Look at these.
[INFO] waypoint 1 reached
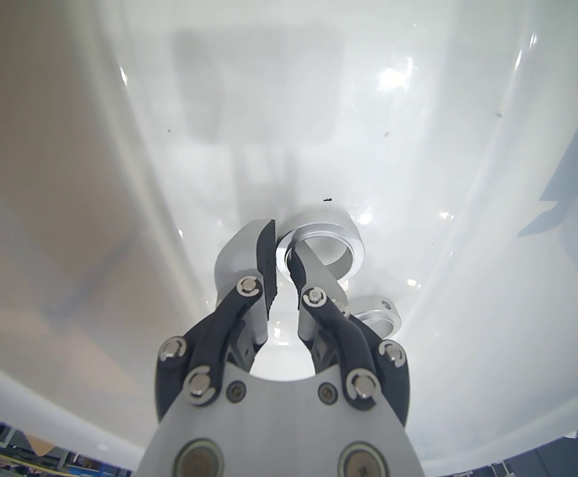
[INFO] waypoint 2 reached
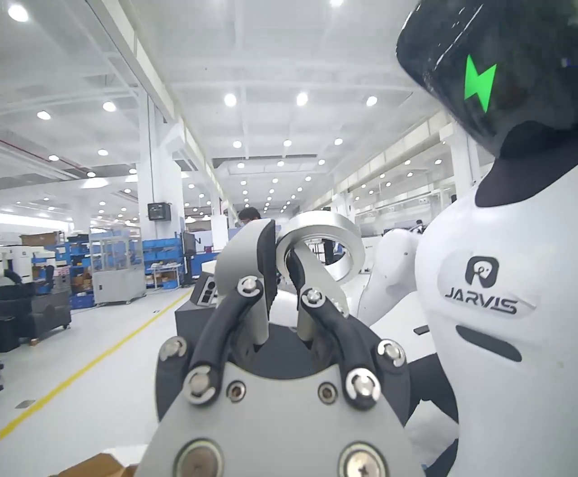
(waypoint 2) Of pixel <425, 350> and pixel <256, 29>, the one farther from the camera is pixel <256, 29>.
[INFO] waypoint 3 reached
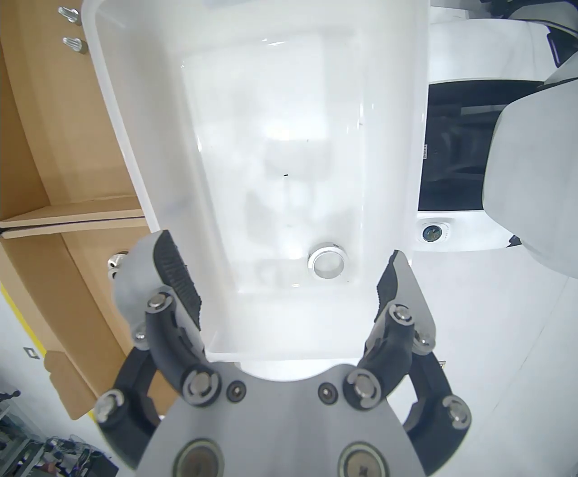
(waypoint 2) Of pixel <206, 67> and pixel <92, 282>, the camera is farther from pixel <92, 282>.
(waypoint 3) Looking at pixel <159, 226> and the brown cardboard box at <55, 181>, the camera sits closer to pixel <159, 226>.
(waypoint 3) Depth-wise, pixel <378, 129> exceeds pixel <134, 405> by 6in.
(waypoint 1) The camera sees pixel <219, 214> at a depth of 5in.
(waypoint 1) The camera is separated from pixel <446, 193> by 5in.
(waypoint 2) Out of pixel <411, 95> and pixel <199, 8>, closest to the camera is pixel <199, 8>.
